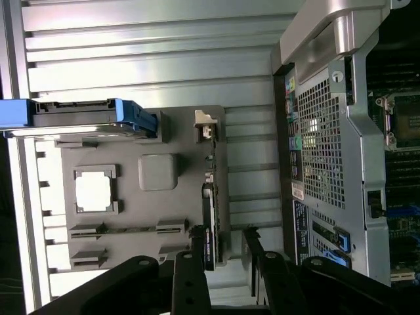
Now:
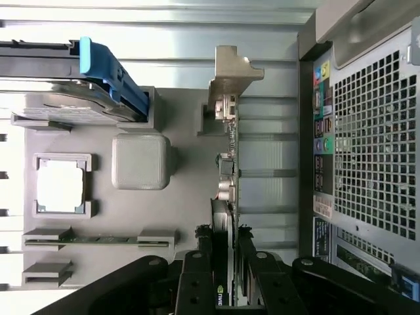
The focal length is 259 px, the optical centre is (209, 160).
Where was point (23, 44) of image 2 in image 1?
[79, 104]
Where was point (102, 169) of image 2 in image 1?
[124, 176]
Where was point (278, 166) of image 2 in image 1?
[263, 161]
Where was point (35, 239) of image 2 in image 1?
[78, 232]
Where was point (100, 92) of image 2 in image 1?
[126, 127]
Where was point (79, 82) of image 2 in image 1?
[114, 124]
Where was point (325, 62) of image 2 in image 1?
[291, 77]
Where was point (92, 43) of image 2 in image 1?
[123, 102]
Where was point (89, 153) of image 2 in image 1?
[113, 163]
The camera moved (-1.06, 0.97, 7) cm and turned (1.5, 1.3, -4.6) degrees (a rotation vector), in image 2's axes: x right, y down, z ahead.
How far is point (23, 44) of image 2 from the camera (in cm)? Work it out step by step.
Same point in image 1: (79, 104)
Lens distortion: small
Without the rotation = (79, 104) rotated by (-1.5, -1.3, 4.6) degrees = (77, 100)
Shift in y = 100 - 44 = 56 px
Pixels from centre = 100 - 160 = -60 px
Depth = (focal length × move down - pixels from centre × move ahead) / shift = (259 × 0.97 - (-60) × 7) / 56 = (251.23 - (-420)) / 56 = 671.23 / 56 = 12.0 cm
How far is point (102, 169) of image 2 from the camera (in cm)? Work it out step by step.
Same point in image 1: (124, 176)
Lens distortion: small
Without the rotation = (124, 176) rotated by (-1.5, -1.3, 4.6) degrees = (116, 176)
Shift in x = 116 - 102 = 14 px
Pixels from centre = 116 - 209 = -93 px
Depth = (focal length × move right - pixels from centre × move ahead) / shift = (259 × (-1.06) - (-93) × 7) / 14 = (-274.54 - (-651)) / 14 = 376.46 / 14 = 26.9 cm
